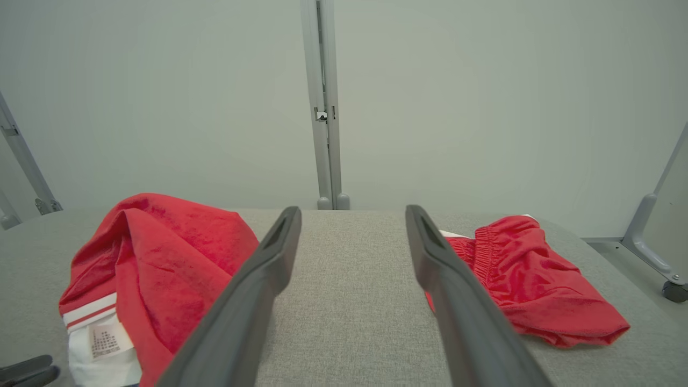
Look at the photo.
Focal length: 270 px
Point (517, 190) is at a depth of 74.8 cm.
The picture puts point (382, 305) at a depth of 26.8 cm.
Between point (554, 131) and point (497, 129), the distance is 15.0 cm.
